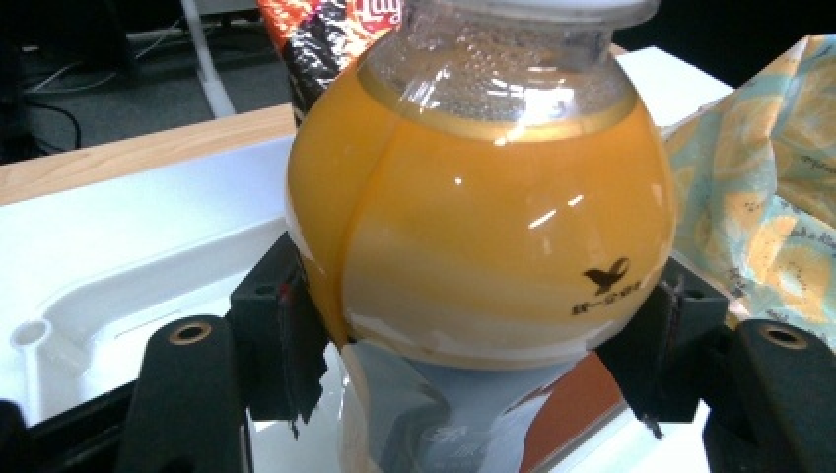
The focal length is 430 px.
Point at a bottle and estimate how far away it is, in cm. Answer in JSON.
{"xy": [480, 190], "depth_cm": 5.7}
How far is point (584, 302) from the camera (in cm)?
6.1
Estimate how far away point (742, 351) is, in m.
0.064
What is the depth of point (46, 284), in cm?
26.4
